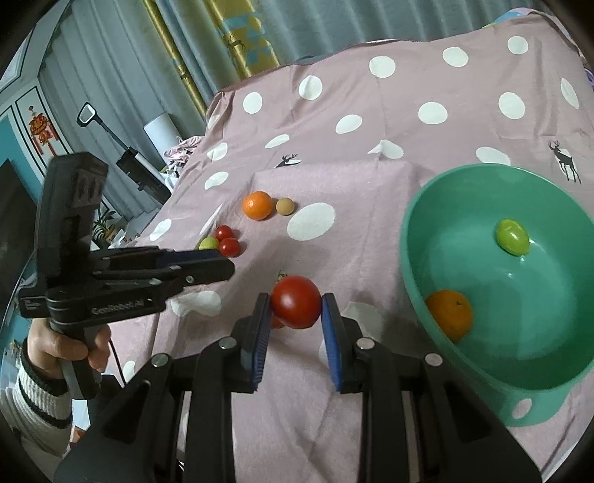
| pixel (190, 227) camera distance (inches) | 16.7 |
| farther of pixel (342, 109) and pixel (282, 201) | pixel (342, 109) |
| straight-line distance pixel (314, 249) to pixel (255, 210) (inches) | 4.6 |
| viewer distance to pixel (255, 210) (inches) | 13.1 |
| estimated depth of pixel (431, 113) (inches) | 14.8 |
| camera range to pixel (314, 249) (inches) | 10.9 |
